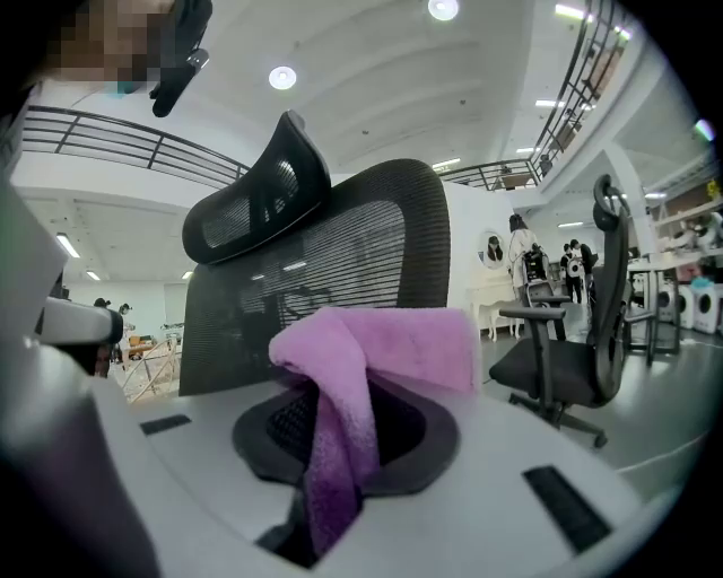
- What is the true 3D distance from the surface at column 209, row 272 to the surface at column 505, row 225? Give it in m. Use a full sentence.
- The estimated distance from the surface at column 505, row 225 to the surface at column 209, row 272 is 3.13 meters.
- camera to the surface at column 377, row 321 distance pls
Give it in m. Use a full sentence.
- The surface at column 377, row 321 has a depth from the camera of 0.10 meters.
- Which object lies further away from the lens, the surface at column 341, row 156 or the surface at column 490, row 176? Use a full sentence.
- As for the surface at column 341, row 156 and the surface at column 490, row 176, the farther away is the surface at column 341, row 156.
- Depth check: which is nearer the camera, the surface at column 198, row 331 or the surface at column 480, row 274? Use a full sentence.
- Of the two, the surface at column 198, row 331 and the surface at column 480, row 274, the one nearest the camera is the surface at column 198, row 331.
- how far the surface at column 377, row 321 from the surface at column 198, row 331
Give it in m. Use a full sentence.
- Measured point to point, the surface at column 377, row 321 and the surface at column 198, row 331 are 0.35 meters apart.
